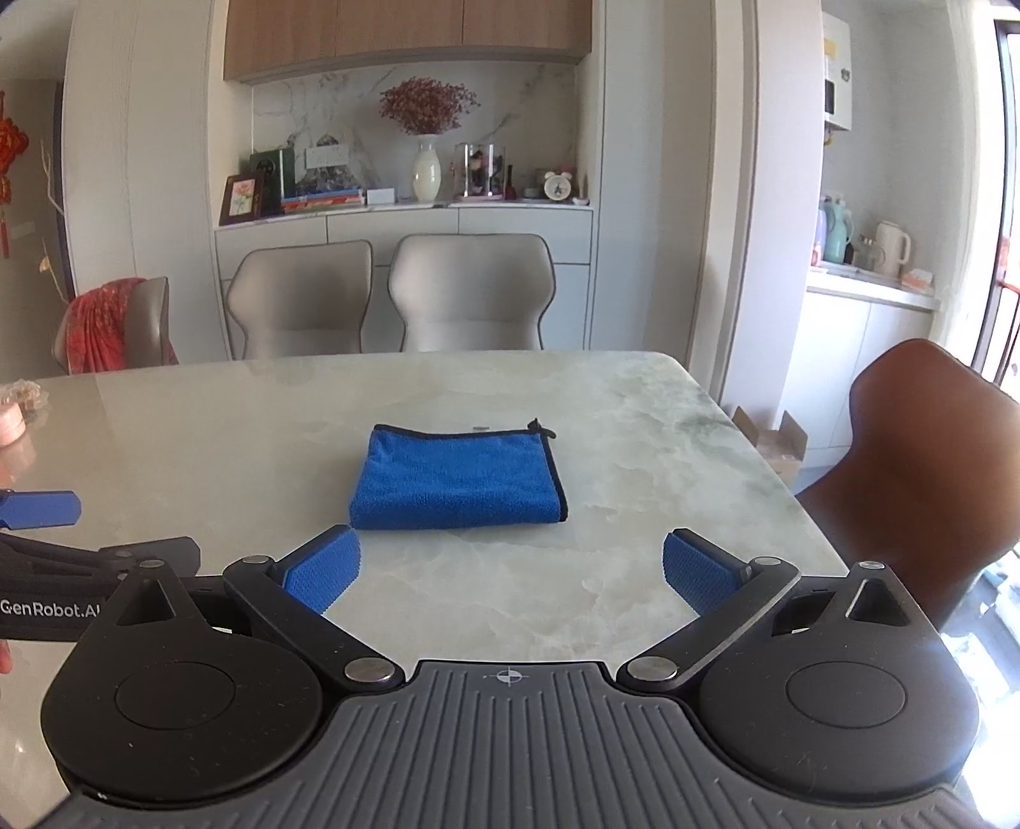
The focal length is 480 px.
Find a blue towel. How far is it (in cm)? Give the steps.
Pixel: (476, 479)
Endpoints: (360, 478), (556, 472)
Apparent size = √((556 - 360)² + (478 - 472)²) = 196 px
True size ≈ 18.4 cm
Depth = focal length · true size / apparent size = 480 · 18.4 / 196 = 45.1 cm
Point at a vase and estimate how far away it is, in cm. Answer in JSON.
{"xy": [426, 174], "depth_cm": 138.1}
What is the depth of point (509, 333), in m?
1.297
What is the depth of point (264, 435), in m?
0.532
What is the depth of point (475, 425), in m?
0.564
